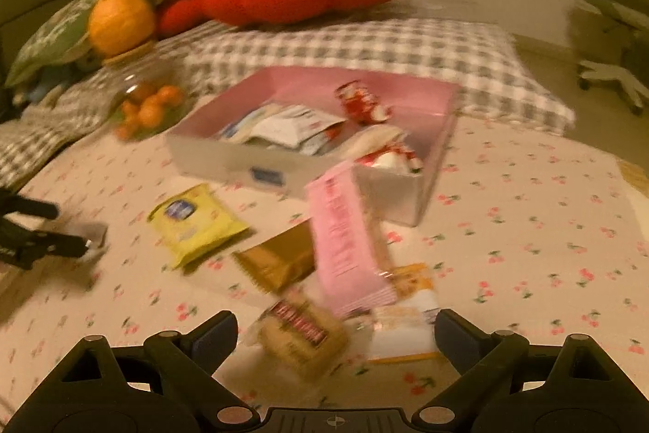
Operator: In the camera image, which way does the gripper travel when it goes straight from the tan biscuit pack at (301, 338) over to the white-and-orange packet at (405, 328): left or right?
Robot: Right.
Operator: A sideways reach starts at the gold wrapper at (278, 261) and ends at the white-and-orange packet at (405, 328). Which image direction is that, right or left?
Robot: Right.
